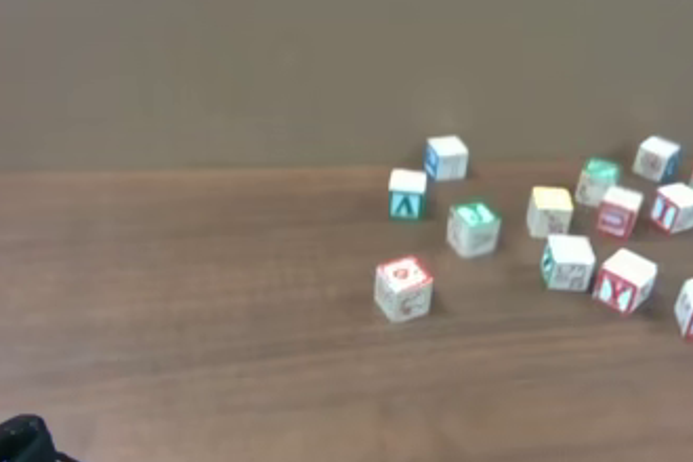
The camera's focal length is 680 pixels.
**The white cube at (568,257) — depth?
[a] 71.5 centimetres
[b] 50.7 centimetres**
b

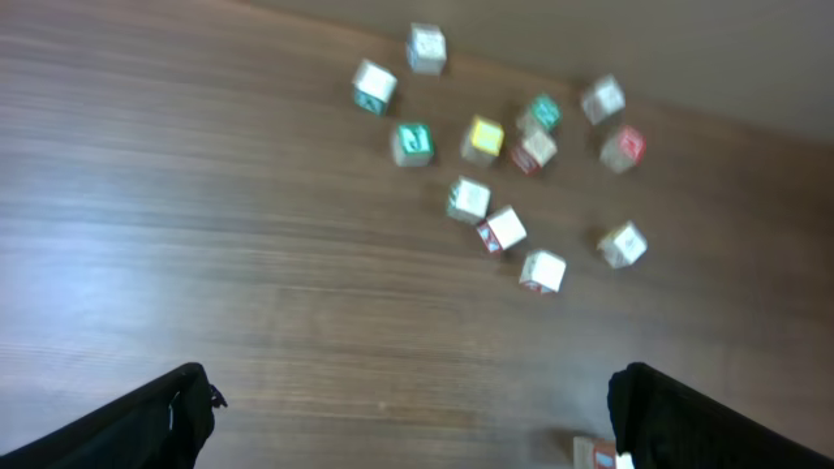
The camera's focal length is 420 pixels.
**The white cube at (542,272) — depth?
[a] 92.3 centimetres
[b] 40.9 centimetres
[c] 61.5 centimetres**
b

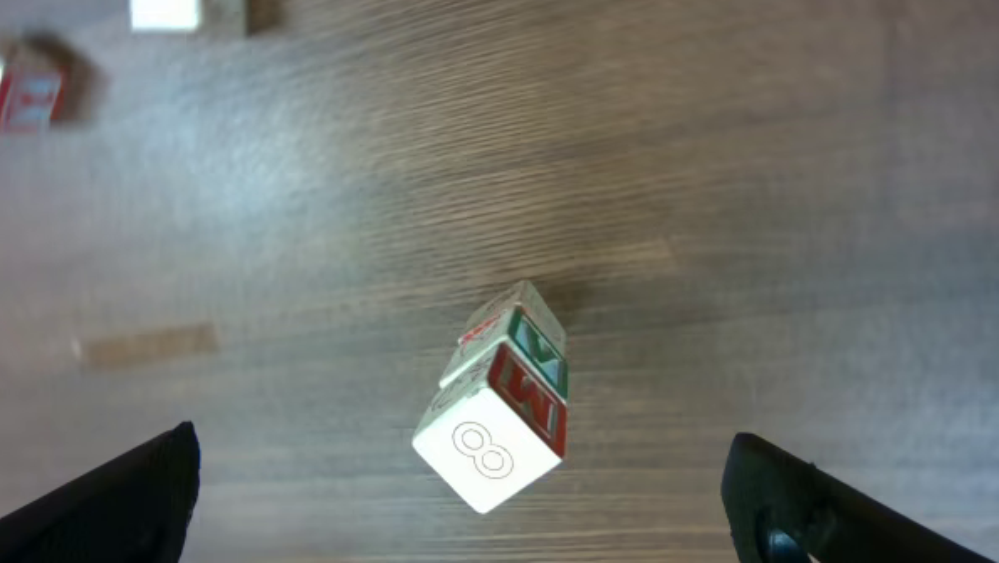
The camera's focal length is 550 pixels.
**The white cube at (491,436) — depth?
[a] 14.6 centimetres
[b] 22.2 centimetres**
a

